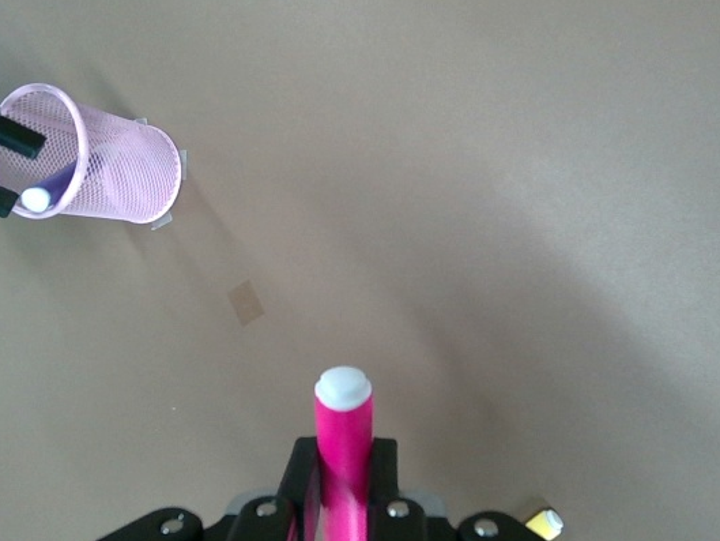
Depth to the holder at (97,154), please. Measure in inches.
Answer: The holder at (97,154) sits about 14.0 inches away.
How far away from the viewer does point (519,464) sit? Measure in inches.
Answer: I'd estimate 13.5 inches.
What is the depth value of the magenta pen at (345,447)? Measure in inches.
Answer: Estimated at 5.6 inches.
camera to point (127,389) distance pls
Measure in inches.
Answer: Roughly 18.2 inches.
